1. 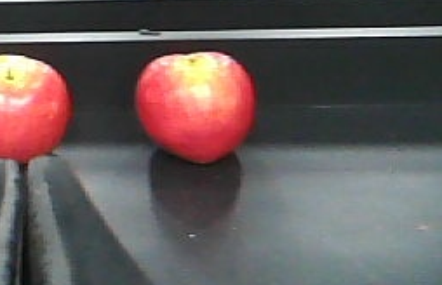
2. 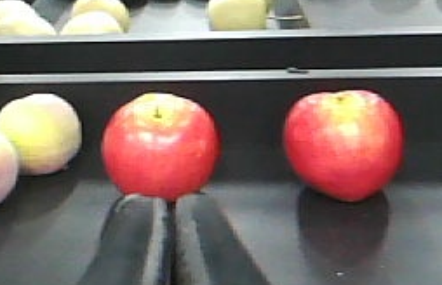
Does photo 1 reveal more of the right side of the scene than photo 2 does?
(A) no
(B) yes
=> B
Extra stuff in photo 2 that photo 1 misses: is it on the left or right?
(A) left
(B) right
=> A
